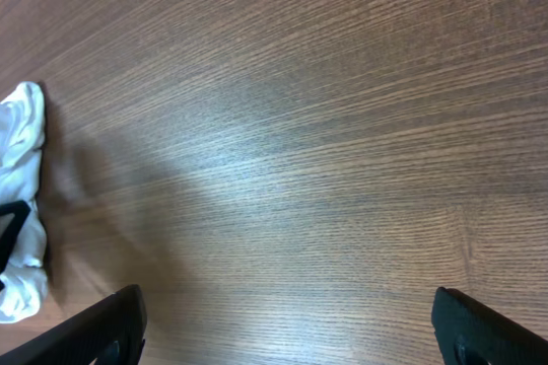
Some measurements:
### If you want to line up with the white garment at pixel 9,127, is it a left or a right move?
Left.

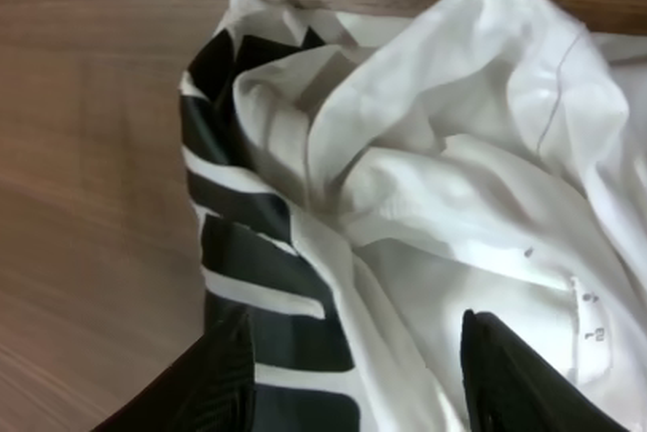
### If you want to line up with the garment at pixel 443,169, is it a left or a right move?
Right.

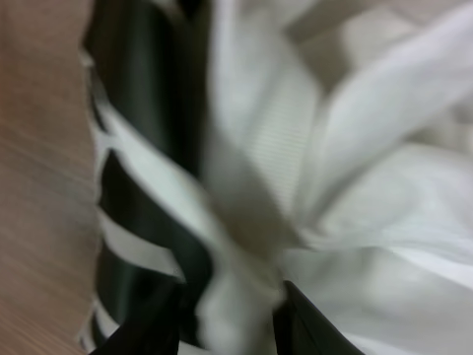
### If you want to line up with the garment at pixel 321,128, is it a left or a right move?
Right.

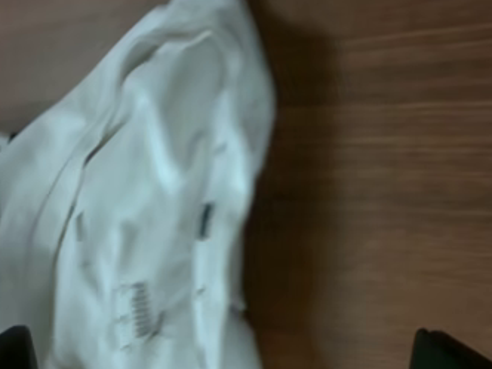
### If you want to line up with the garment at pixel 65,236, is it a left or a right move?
Left.

